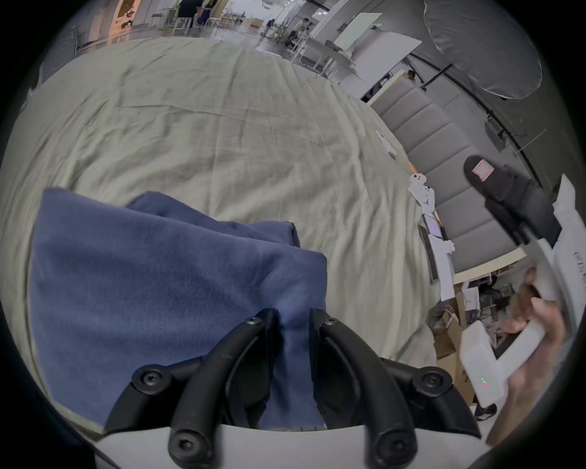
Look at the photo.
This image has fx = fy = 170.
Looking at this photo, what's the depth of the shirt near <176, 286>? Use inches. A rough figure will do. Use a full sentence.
The shirt near <176, 286> is at a depth of 4 inches.

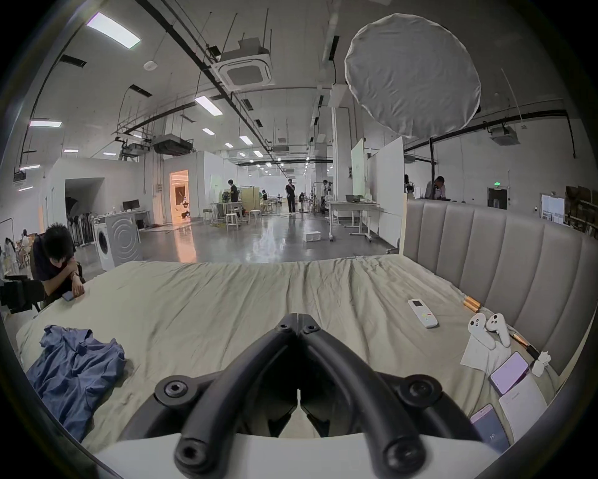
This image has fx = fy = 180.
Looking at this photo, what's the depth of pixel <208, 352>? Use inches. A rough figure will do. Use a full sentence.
Pixel <208, 352> is at a depth of 14 inches.

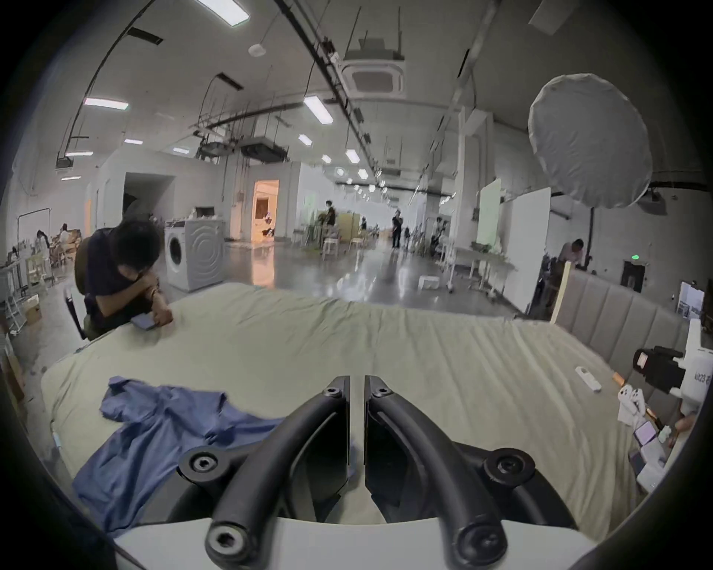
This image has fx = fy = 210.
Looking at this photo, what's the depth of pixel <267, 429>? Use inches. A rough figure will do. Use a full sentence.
Pixel <267, 429> is at a depth of 12 inches.

